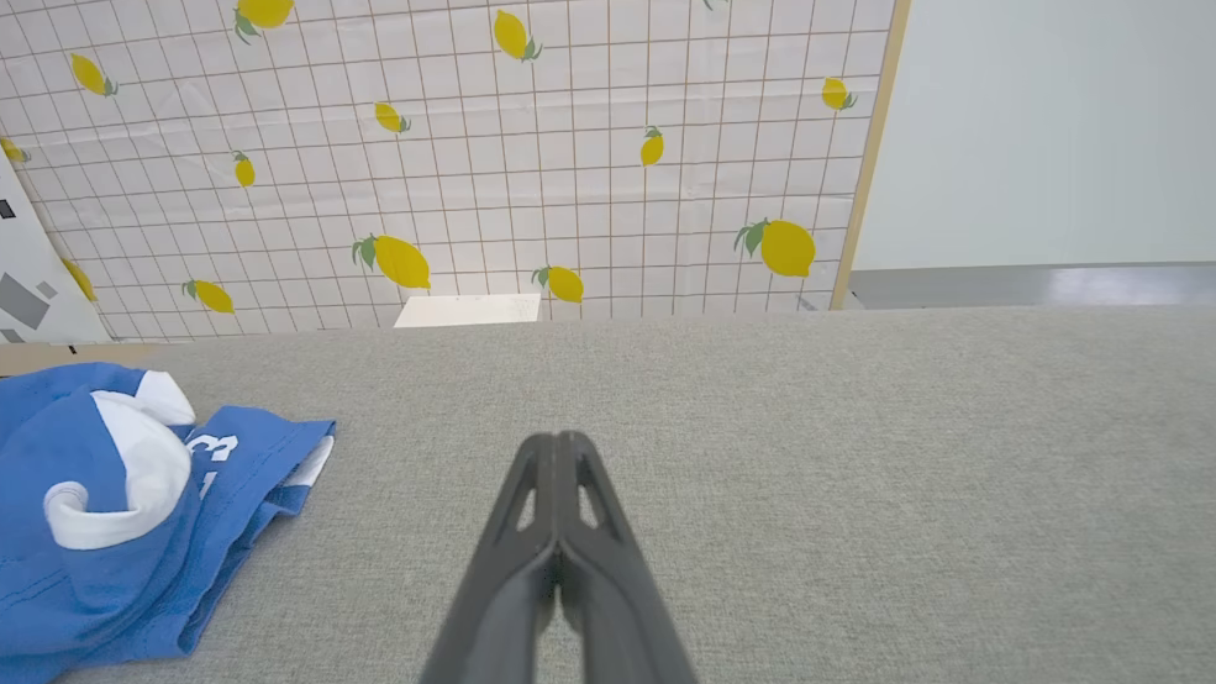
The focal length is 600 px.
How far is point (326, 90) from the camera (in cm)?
80.5
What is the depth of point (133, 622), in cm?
24.2
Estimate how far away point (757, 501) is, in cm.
27.7
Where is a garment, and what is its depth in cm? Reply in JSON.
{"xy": [59, 515], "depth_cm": 22.2}
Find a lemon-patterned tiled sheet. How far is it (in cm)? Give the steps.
Position in the image: (306, 154)
Edge pixels: (14, 163), (861, 163)
Size in pixels = 861 - 14 = 847 px
True size: about 124.7 cm
Depth = focal length * true size / size in pixels = 600 * 124.7 / 847 = 88.3 cm
